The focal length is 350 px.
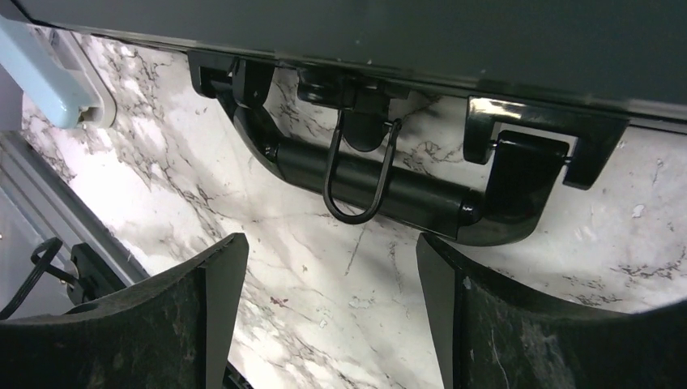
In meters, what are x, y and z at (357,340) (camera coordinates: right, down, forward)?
(0.007, 0.078, 0.190)

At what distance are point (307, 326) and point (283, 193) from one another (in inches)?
3.14

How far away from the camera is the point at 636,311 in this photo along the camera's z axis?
12.5cm

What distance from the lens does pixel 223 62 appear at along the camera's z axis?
0.14 m

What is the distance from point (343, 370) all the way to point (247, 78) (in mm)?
162

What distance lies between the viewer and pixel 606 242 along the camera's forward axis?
0.13 metres

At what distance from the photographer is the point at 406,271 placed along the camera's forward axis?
0.556 feet

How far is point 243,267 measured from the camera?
0.14m

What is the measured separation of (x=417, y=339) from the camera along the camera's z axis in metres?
0.17

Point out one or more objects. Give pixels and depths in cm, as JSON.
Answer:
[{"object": "carry handle", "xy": [388, 190], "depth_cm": 14.1}]

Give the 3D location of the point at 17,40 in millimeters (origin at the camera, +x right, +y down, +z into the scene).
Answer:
(-238, -113, 253)

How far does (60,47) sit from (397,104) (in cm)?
29.8

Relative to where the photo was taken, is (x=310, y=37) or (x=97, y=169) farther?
(x=97, y=169)

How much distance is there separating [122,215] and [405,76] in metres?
0.30

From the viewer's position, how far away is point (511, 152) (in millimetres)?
97

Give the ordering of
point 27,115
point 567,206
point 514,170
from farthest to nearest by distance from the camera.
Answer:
point 27,115
point 567,206
point 514,170

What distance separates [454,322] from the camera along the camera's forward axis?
9.9 cm

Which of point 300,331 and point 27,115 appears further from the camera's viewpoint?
point 27,115
